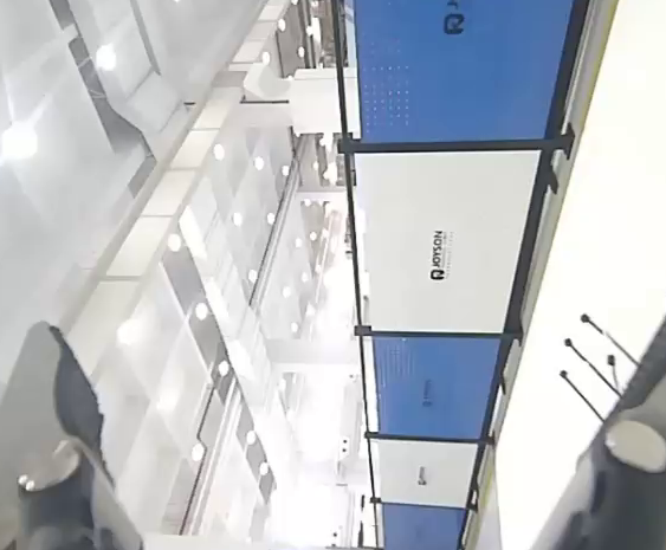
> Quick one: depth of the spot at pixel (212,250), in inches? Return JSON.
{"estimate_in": 297.1}
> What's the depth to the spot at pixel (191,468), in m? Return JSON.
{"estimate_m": 7.382}
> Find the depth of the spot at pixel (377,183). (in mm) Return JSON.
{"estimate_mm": 2769}
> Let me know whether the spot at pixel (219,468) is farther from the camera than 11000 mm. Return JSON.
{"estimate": false}
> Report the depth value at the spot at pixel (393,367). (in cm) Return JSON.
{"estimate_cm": 359.2}
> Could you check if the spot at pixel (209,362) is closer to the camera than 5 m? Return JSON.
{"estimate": false}
